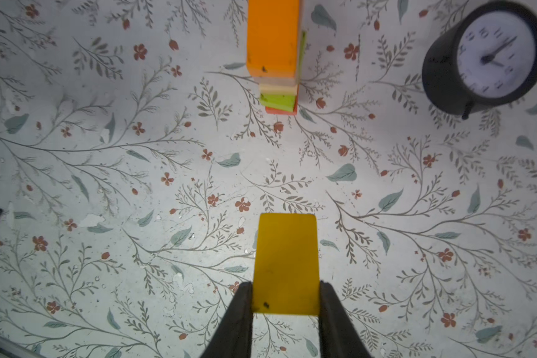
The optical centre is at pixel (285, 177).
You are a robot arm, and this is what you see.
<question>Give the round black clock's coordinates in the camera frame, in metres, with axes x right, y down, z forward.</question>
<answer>(0.189, -0.103, 0.197)</answer>
